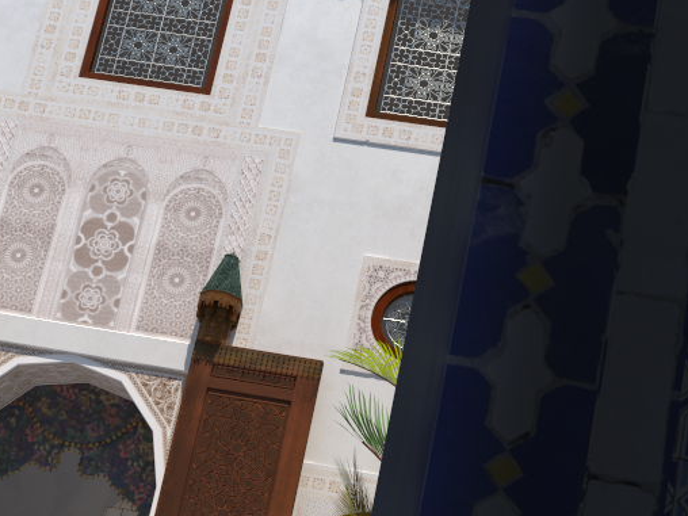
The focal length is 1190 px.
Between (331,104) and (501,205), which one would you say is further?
(331,104)

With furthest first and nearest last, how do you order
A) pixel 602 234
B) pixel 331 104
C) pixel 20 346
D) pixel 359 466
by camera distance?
pixel 331 104, pixel 20 346, pixel 359 466, pixel 602 234

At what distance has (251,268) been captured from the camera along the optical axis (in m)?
5.47

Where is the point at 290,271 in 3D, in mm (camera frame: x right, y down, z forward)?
(-241, 64, 5459)

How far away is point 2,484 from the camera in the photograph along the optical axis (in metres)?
7.47

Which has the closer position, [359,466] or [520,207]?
[520,207]

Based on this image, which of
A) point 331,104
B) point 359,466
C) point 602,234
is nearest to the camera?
point 602,234

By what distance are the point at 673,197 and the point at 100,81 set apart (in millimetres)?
5824

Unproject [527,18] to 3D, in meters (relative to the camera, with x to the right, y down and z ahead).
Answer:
(0.05, -0.06, 0.33)

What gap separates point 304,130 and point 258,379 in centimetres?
126

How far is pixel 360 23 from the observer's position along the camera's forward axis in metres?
6.00

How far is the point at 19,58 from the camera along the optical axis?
603 cm

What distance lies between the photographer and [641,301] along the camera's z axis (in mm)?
289

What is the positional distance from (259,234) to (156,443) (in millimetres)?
1076

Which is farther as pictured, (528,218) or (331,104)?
(331,104)

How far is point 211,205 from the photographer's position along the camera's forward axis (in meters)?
5.62

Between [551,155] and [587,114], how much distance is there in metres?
0.01

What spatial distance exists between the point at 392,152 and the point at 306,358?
1097 mm

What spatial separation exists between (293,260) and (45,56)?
1.62 metres

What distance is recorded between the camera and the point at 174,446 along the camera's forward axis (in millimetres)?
5042

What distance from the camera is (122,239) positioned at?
5568 millimetres

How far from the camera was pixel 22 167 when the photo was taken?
5758 mm

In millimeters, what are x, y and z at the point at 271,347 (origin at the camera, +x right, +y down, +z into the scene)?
(-320, 390, 5300)
